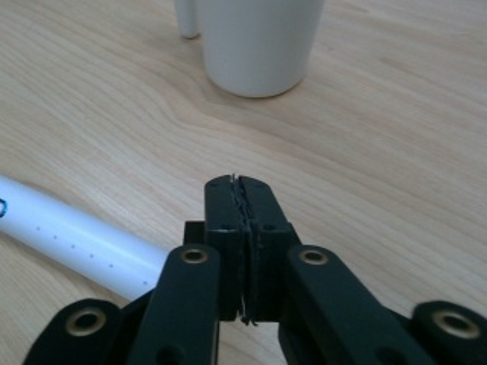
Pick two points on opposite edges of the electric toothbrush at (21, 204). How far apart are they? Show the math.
Real span ≈ 2.3 cm
Opposite edges: (8, 233), (30, 188)
Span in pixels = √((30 − 8)² + (233 − 188)²) = 50 px
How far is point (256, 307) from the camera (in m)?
0.08
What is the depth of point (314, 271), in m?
0.07
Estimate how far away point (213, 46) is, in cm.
19.7
